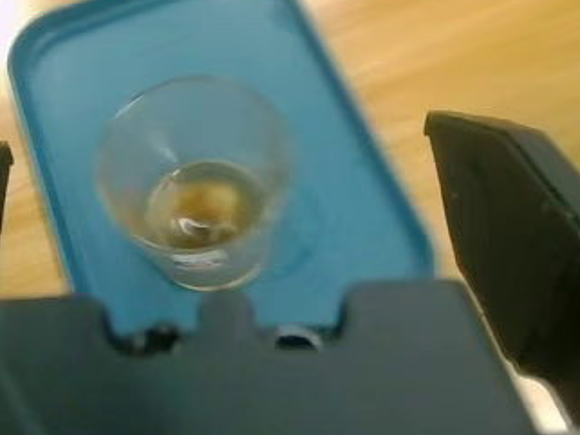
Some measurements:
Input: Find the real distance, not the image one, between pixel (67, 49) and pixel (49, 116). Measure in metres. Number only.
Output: 0.044
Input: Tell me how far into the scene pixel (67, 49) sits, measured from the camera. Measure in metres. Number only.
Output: 0.296
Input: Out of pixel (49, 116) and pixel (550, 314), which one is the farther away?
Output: pixel (49, 116)
